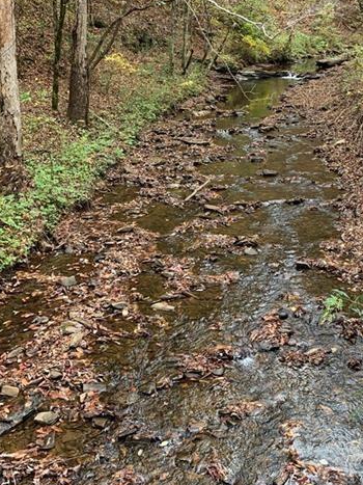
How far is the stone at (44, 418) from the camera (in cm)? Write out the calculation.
Opposite edges: (33, 418), (58, 418)
Real span ≈ 26.1 cm
Span in pixels = 58 − 33 = 25 px
Focal length ≈ 510 px
Depth = focal length × real span ÷ span in pixels = 510 × 26.1 ÷ 25 = 532.4 cm
